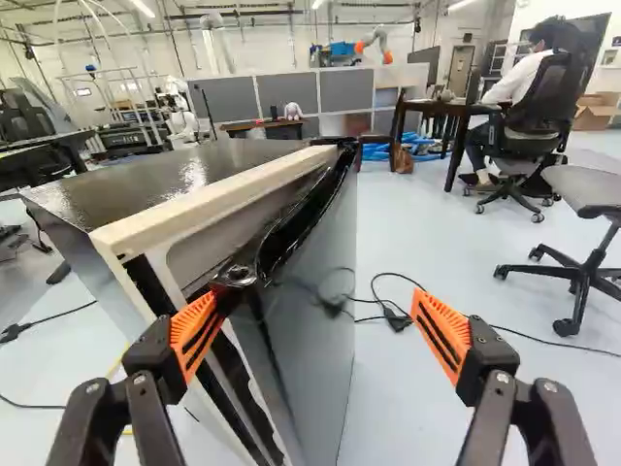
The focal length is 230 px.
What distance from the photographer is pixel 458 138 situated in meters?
2.029

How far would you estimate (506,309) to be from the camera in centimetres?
108.6

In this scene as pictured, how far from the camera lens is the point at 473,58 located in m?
6.524

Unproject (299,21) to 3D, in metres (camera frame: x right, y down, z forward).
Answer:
(-0.550, -5.793, 5.991)

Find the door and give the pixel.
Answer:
(315, 320)

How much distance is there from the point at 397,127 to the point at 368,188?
39.78 inches

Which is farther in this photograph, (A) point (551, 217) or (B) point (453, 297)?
(A) point (551, 217)

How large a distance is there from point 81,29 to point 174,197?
7285 mm

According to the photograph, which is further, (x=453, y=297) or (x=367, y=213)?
(x=367, y=213)

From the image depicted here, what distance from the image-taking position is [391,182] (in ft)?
8.724

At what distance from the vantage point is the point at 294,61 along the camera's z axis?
6.418 meters

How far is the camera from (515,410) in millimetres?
102

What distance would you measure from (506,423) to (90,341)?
155.7 cm

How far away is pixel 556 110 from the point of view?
1.486 metres

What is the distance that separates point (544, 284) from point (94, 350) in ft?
7.240

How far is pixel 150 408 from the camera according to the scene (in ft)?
0.301

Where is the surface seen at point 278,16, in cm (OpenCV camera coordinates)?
(-106.8, -582.7, 588.3)

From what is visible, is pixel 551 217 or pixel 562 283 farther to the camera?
pixel 551 217
